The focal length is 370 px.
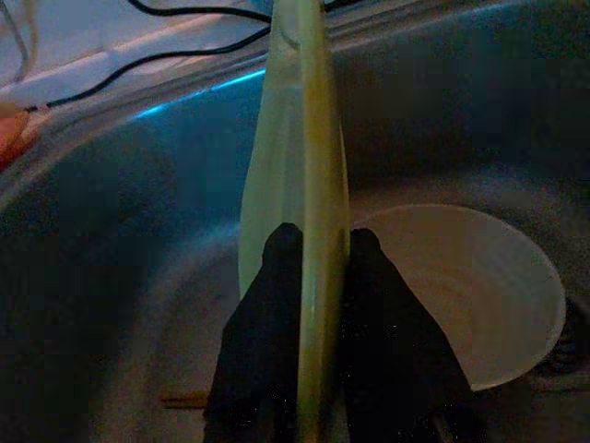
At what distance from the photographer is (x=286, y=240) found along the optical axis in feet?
0.268

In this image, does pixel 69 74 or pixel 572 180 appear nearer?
pixel 572 180

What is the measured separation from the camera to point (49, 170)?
0.291 m

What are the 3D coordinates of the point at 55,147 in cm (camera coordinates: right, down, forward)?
(-19.7, -5.6, 30.1)

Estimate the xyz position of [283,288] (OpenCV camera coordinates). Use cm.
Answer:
(-0.2, 1.3, 6.7)

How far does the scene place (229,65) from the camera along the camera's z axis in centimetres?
31.9

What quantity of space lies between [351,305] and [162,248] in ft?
1.049

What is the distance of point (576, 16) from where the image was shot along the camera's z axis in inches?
9.50

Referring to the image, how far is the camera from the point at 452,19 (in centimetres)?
27.3

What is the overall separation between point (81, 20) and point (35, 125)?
0.113 metres

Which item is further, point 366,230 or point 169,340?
point 169,340

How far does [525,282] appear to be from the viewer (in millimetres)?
254

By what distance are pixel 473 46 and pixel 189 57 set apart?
0.254 m

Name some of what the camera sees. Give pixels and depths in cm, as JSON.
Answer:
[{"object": "white bowl", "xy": [479, 295], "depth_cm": 27.0}]

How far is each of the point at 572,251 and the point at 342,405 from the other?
0.299 metres

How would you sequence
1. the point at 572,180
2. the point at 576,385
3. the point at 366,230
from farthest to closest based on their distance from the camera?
the point at 572,180 > the point at 576,385 > the point at 366,230

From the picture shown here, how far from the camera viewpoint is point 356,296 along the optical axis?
0.071m

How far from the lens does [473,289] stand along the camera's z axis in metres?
0.279
